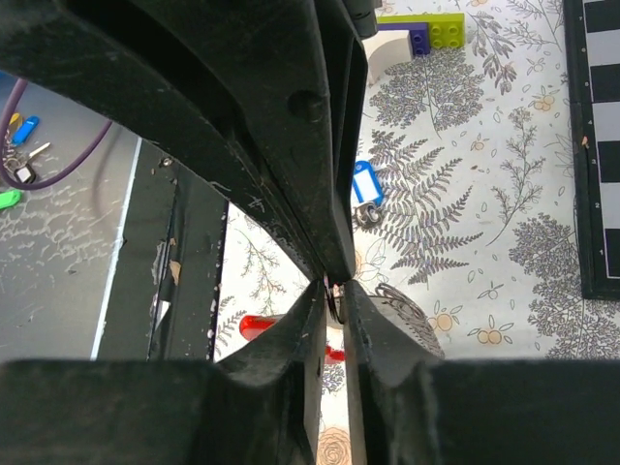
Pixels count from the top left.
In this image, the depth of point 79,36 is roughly 6.4 cm.
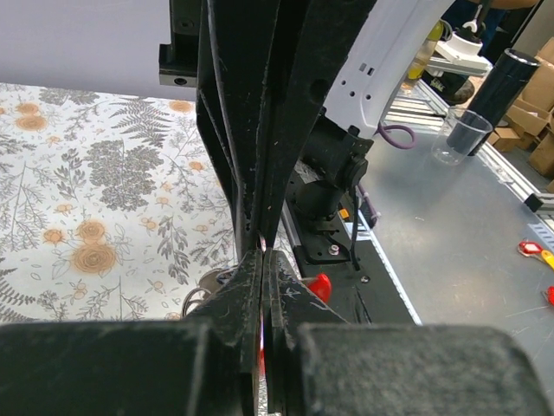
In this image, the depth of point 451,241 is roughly 57.8 cm.
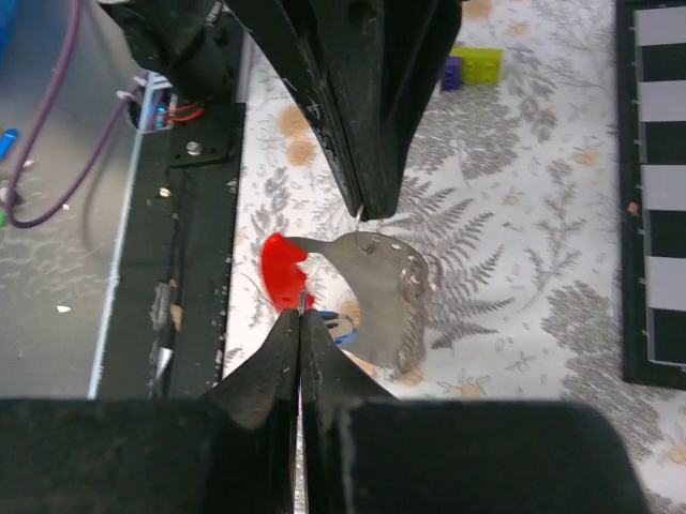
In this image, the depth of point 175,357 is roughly 39.7 cm.
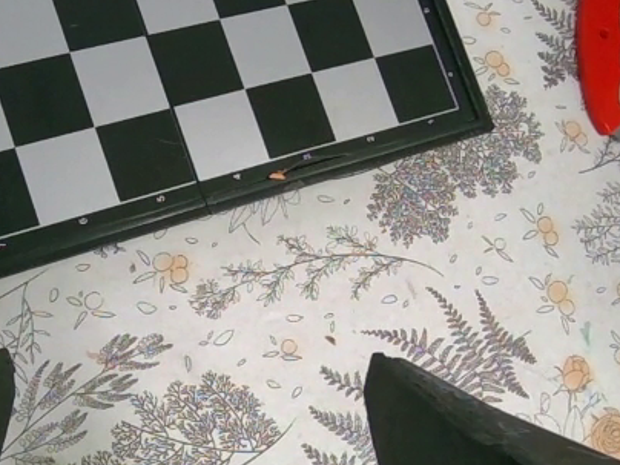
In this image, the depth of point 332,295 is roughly 32.8 cm.
